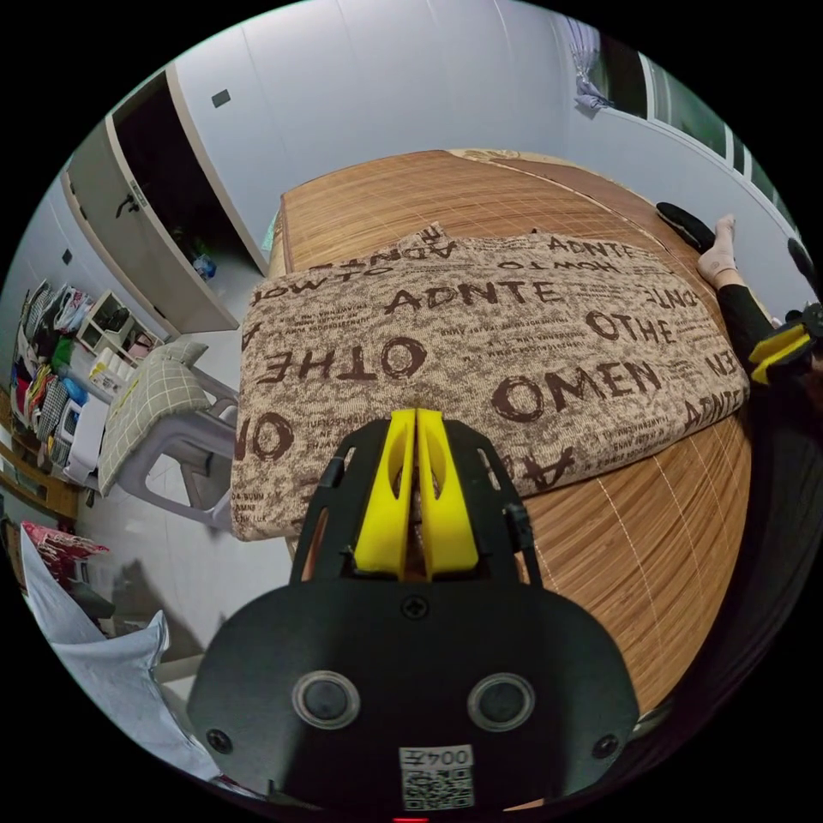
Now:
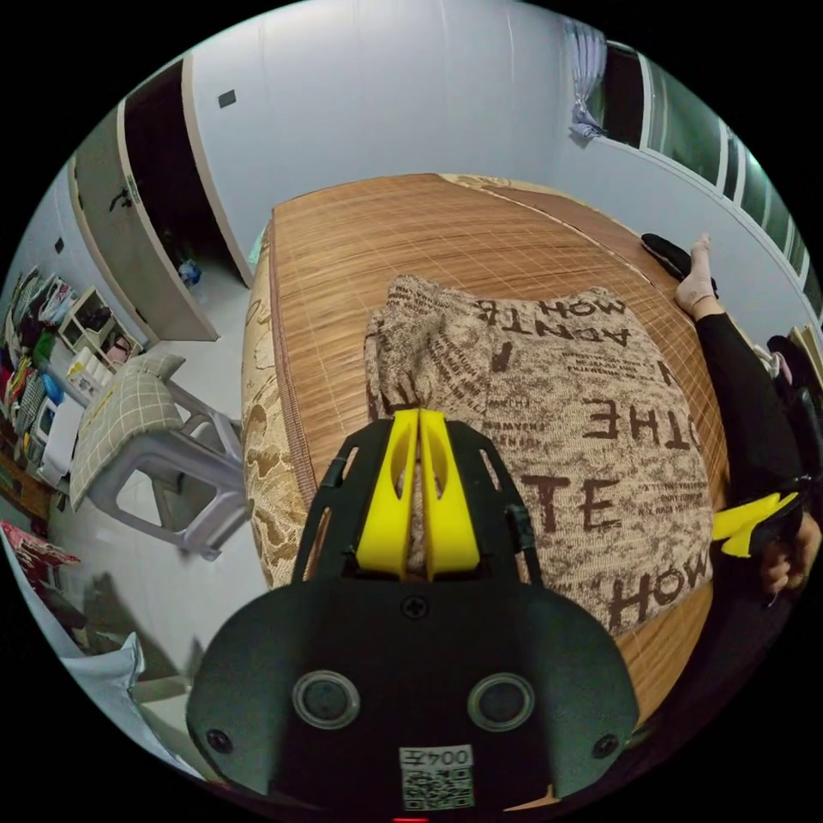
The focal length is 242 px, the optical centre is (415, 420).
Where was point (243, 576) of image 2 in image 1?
[270, 551]
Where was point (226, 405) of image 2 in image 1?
hidden
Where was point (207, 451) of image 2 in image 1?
[234, 430]
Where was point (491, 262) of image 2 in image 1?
[499, 229]
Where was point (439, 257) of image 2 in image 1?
[447, 227]
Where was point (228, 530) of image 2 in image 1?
hidden
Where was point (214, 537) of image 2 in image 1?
hidden
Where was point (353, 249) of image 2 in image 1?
[363, 226]
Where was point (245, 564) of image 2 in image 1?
[272, 539]
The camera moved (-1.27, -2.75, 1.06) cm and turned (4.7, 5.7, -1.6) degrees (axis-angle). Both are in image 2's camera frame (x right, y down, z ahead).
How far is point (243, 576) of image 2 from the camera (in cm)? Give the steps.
Match in image 1: (270, 551)
Lens distortion: too large to triangulate
Depth by eye: about 63.7 cm
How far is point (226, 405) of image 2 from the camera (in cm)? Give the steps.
Match in image 1: hidden, so can't triangulate
Depth by eye: about 99.6 cm
